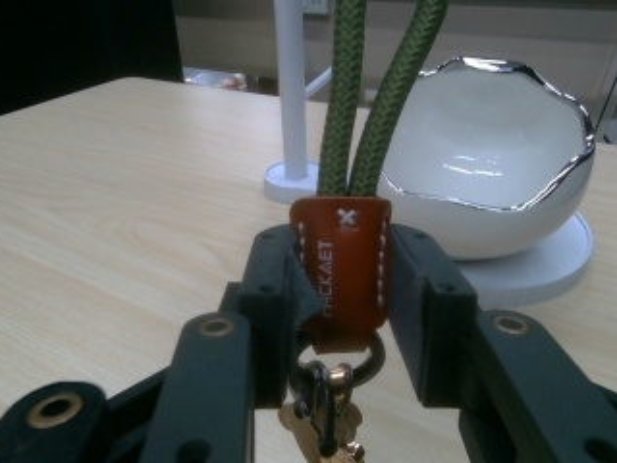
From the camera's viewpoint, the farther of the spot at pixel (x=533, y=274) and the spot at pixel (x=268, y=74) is the spot at pixel (x=268, y=74).
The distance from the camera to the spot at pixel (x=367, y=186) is 3.3 in.
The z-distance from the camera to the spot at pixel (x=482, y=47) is 58.2 in.
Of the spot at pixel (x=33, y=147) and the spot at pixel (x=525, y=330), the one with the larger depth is the spot at pixel (x=33, y=147).
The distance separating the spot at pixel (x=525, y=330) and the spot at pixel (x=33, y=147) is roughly 21.3 in.
